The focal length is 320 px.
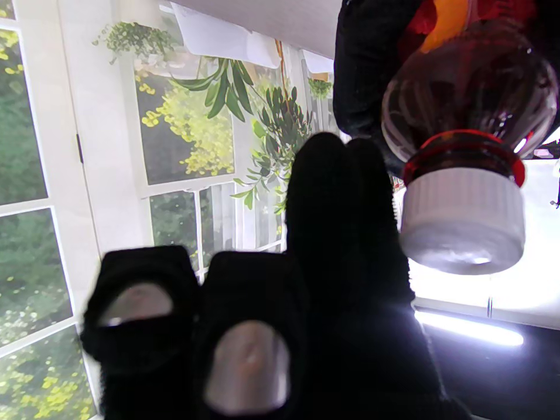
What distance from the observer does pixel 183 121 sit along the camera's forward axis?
0.556m

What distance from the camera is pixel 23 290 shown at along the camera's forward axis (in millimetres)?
415

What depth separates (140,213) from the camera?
52.0cm

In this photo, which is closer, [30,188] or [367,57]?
[367,57]

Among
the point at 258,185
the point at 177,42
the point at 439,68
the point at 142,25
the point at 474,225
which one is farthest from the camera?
the point at 258,185

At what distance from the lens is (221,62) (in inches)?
23.89

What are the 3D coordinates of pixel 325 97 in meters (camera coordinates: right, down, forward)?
(0.153, -0.372, 1.049)

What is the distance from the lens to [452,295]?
2.716 m

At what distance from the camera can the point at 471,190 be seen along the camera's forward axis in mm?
85

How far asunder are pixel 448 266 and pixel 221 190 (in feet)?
1.904

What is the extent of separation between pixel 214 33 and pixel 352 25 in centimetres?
54.9

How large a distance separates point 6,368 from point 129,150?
323mm

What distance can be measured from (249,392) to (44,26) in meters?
0.503

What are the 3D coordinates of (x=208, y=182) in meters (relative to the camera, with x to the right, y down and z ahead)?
(-0.136, -0.053, 0.619)

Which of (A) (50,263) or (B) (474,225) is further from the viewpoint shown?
(A) (50,263)

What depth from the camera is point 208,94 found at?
590 mm

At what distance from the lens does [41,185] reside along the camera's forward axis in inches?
16.29

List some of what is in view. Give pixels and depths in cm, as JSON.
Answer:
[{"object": "bottle", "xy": [466, 98], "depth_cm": 10.0}]
